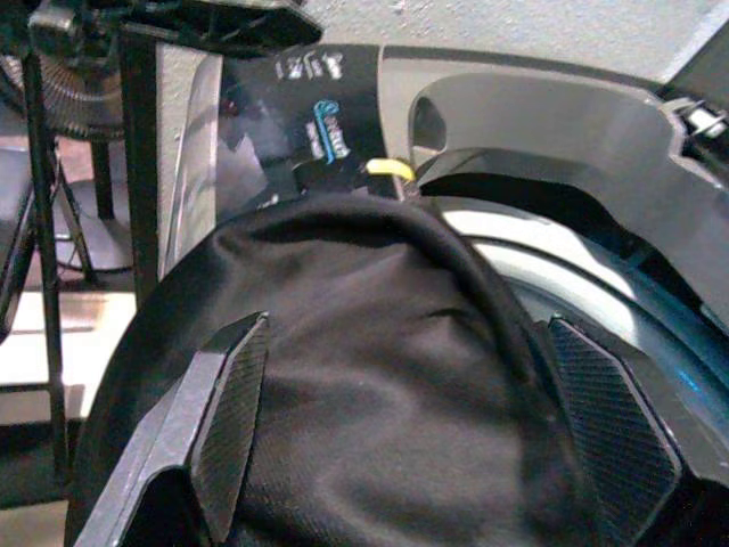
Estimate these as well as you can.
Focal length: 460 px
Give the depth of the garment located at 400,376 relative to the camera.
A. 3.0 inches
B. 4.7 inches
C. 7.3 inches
B

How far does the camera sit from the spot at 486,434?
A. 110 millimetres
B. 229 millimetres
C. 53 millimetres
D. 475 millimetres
A

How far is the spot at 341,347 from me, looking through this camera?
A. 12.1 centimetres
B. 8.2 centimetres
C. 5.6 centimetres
A

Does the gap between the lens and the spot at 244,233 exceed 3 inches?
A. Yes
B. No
A

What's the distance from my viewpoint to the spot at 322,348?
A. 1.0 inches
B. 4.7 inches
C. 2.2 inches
B

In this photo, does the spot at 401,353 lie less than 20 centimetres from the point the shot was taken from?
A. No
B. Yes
B

